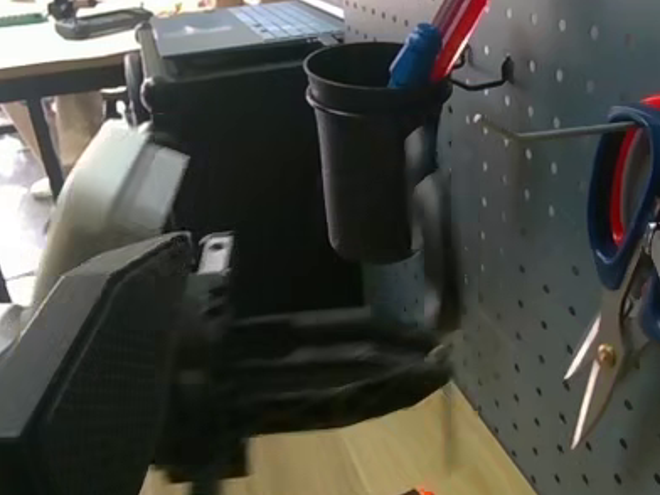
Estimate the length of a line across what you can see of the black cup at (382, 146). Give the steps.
Actual span: about 13.1 cm
Opposite edges: (375, 43), (390, 262)
Span in the image = sqrt((390 - 375)^2 + (262 - 43)^2) = 220 px
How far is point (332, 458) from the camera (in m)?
0.462
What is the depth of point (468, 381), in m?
0.497
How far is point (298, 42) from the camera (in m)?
0.789
